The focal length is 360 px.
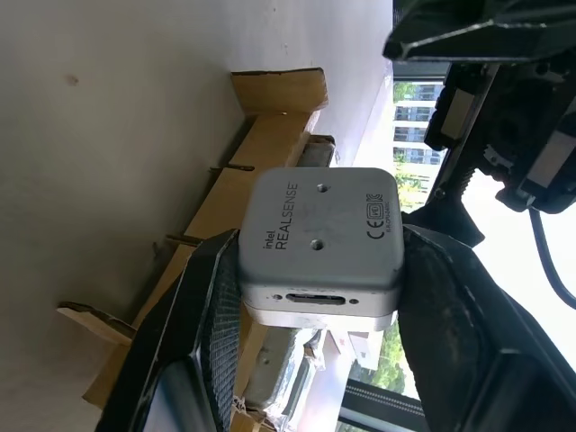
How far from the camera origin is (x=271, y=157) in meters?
0.182

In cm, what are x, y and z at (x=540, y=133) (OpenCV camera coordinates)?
(8.3, -2.6, 11.4)

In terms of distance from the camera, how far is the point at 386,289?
0.083m

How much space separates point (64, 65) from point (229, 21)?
0.100 metres

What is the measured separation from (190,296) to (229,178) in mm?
118

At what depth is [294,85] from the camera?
179mm

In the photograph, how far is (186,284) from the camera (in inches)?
2.75

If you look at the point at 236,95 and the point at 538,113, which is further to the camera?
the point at 236,95

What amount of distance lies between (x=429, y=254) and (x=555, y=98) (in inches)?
3.14

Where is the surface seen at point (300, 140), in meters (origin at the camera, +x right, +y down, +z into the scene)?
(0.009, -0.039, 0.188)

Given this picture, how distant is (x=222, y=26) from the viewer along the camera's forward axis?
176mm

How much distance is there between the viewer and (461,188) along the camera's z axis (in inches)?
5.90

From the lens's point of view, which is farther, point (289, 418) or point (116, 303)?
point (289, 418)

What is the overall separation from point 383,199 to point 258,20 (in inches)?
6.26

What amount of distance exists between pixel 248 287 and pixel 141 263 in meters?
0.070

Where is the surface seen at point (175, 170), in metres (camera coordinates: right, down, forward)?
(-0.047, -0.020, 0.156)

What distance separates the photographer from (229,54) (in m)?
0.183

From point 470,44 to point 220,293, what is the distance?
2.76 inches

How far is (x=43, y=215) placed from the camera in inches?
4.05

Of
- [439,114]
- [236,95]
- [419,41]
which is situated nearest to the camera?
[419,41]

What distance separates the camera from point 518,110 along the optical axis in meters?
0.120

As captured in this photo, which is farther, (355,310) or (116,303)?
(116,303)

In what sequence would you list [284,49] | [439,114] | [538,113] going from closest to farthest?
[538,113] → [439,114] → [284,49]
